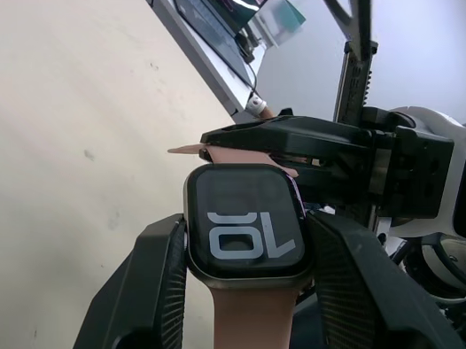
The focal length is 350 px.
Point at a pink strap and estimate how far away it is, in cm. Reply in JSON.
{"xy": [253, 317], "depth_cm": 9.1}
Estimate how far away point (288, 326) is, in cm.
9.4
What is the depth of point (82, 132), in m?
0.257
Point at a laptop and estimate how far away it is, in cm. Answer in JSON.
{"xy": [210, 3], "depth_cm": 102.9}
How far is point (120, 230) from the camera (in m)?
0.237
